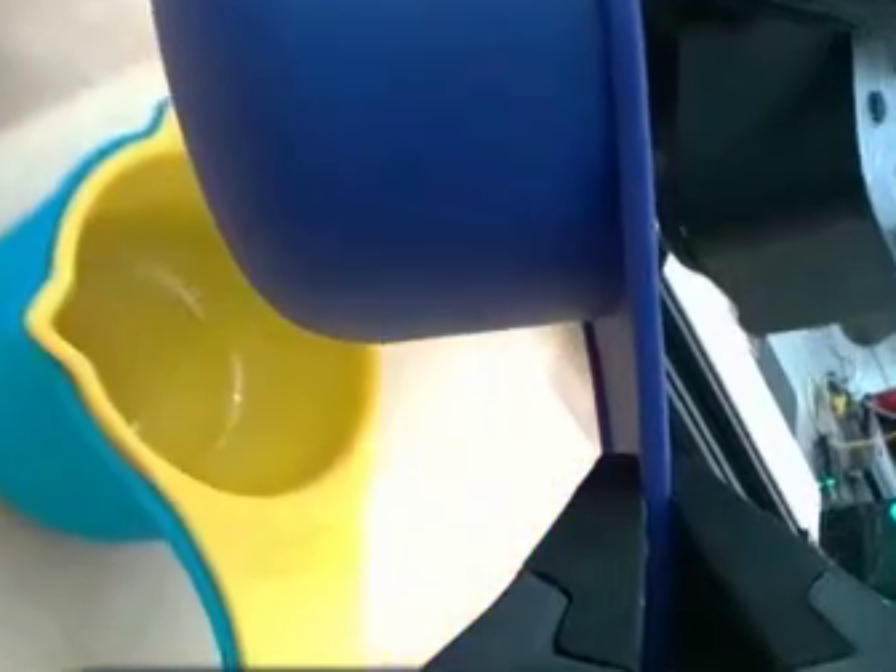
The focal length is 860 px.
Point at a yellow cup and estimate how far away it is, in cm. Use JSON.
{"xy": [228, 398], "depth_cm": 22.3}
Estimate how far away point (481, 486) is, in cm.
32.6
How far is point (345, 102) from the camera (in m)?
0.088
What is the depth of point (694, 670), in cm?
7.9
